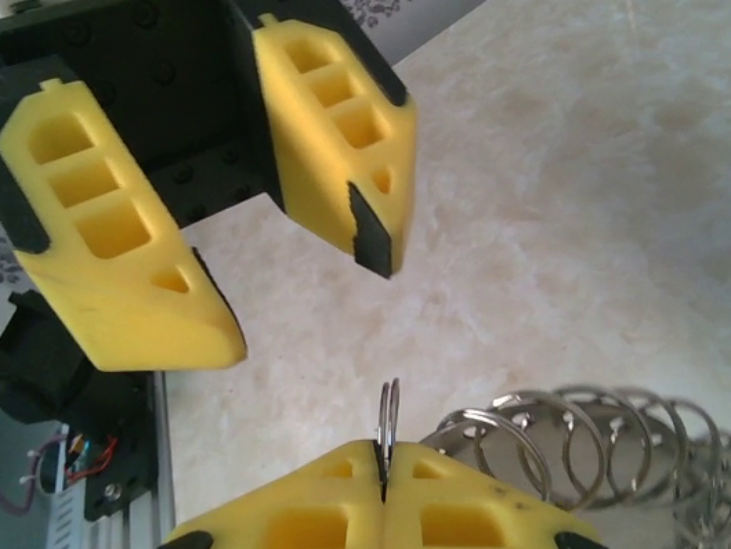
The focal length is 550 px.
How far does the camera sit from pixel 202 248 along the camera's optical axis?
2.105ft

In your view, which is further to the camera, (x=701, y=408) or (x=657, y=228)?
(x=657, y=228)

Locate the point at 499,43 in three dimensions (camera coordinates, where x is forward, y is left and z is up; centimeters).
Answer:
(60.0, -15.1, 25.9)

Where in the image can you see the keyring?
[590, 443]

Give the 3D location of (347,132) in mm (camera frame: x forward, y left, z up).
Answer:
(123, 4, 32)

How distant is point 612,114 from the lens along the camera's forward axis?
454mm

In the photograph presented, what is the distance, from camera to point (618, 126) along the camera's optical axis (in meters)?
0.442

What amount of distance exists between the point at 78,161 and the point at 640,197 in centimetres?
38.7

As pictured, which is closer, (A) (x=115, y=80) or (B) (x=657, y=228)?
(A) (x=115, y=80)

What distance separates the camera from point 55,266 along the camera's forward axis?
9.4 centimetres

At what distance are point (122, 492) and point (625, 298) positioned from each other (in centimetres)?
42.0

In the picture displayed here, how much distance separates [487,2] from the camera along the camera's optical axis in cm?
67.2

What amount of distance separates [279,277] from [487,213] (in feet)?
0.693

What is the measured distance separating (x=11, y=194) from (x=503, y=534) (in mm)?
98

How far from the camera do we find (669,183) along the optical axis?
0.386 m

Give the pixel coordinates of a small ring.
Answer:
[390,407]

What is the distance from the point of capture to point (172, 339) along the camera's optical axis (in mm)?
101

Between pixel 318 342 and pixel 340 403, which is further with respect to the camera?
pixel 318 342

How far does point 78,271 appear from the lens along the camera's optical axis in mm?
95
